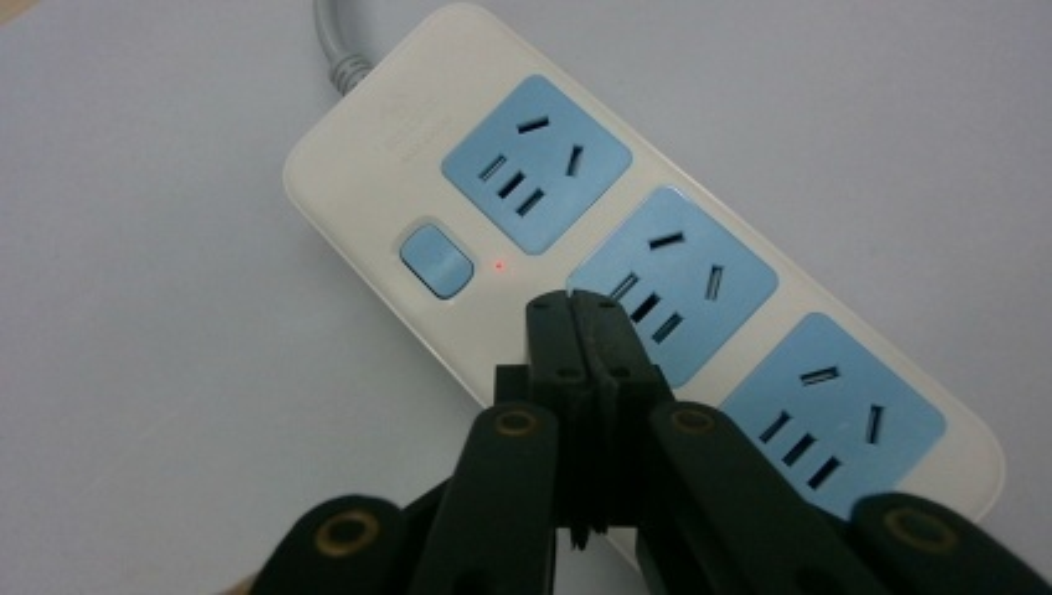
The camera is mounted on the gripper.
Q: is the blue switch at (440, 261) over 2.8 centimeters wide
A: no
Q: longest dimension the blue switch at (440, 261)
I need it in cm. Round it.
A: 2 centimeters
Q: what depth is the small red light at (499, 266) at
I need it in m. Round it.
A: 0.12 meters
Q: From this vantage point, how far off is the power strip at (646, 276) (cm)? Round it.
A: 12 centimeters
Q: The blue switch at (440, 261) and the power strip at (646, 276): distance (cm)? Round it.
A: 5 centimeters
